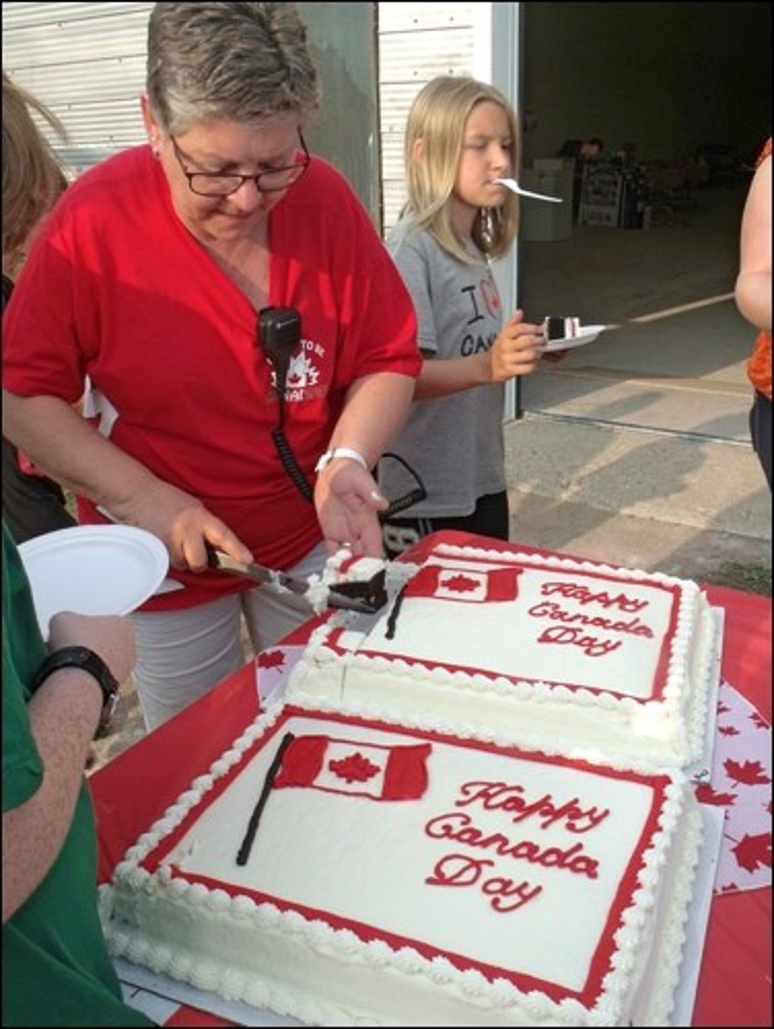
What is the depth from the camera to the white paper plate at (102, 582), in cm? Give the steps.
Edge pixels: (31, 590), (167, 552)
Actual size across the view ~ 18.5 cm
Apparent size = sqrt((167 - 31)**2 + (590 - 552)**2) = 141 px
Focal length ~ 970 px
Depth = focal length * actual size / apparent size = 970 * 18.5 / 141 = 127.3 cm
